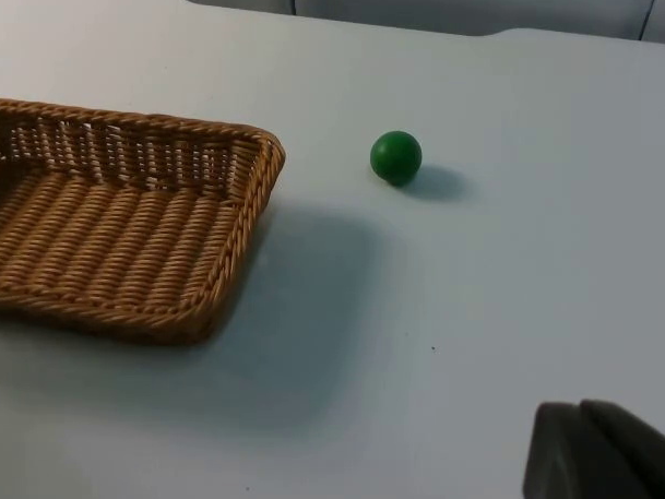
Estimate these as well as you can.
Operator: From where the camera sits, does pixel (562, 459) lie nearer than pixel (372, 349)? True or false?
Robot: true
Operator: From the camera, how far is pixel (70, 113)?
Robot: 55.6 centimeters
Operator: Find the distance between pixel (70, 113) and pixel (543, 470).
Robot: 53.2 centimeters
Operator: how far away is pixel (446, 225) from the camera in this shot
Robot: 53.8 centimeters
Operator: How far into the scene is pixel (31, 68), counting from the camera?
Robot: 72.7 centimeters
